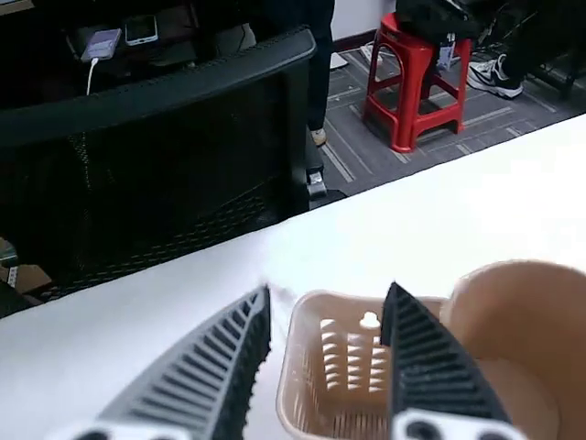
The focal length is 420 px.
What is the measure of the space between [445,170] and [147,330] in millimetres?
324

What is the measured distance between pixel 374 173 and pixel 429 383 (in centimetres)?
126.1

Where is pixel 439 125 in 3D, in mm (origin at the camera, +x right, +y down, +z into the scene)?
(522, -301, 1403)

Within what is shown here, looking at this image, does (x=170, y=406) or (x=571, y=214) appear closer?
(x=170, y=406)

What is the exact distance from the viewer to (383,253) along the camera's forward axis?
0.38 m

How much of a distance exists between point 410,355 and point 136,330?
305mm

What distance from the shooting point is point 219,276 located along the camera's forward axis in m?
0.38

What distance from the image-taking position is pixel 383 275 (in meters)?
0.37

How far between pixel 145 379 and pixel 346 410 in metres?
0.26

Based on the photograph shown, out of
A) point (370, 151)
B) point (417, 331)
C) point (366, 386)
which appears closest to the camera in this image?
point (417, 331)

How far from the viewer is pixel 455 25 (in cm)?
103.7

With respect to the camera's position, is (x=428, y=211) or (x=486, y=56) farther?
(x=486, y=56)

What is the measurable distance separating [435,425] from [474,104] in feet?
5.17

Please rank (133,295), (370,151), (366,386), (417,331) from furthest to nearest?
(370,151) > (133,295) > (366,386) > (417,331)

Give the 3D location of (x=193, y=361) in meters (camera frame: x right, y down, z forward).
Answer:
(-0.020, 0.032, 0.091)

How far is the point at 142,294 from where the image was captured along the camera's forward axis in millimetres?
369

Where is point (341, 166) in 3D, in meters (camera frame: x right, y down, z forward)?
(0.188, -0.156, 1.336)

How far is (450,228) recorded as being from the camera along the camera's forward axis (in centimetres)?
39.0

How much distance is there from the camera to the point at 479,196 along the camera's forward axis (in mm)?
409

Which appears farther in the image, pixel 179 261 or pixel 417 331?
pixel 179 261

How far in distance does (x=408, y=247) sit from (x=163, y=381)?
12.81 inches

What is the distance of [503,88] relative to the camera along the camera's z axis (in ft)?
4.78

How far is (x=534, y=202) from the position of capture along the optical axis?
1.320ft
